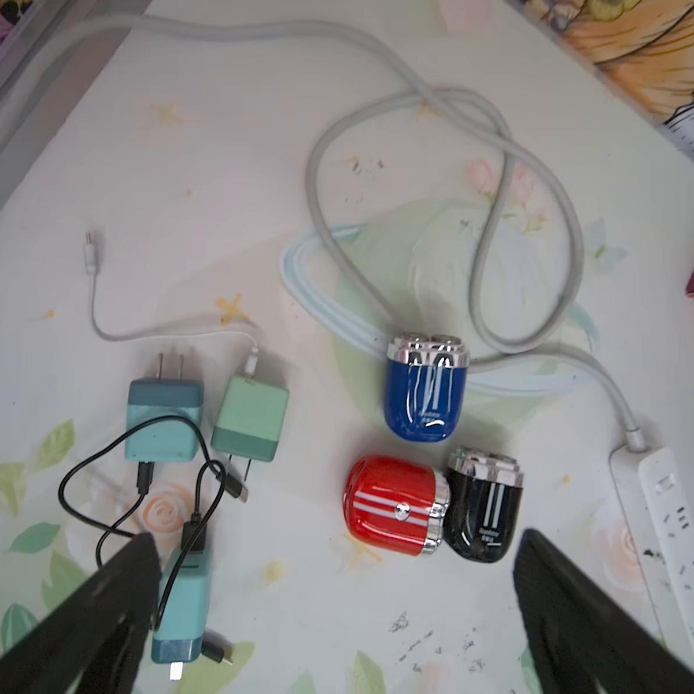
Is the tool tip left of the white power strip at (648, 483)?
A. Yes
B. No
A
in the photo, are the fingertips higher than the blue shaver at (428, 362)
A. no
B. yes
A
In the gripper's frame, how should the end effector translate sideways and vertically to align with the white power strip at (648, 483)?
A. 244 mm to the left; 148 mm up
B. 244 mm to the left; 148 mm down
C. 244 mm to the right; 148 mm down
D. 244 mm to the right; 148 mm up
C
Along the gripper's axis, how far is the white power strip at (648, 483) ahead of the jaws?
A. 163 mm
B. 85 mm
A
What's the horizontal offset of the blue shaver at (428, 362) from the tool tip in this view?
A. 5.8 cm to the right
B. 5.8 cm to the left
A
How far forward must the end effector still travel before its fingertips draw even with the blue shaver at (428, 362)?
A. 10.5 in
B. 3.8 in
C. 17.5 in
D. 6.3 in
D
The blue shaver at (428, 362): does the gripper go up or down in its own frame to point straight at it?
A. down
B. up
A
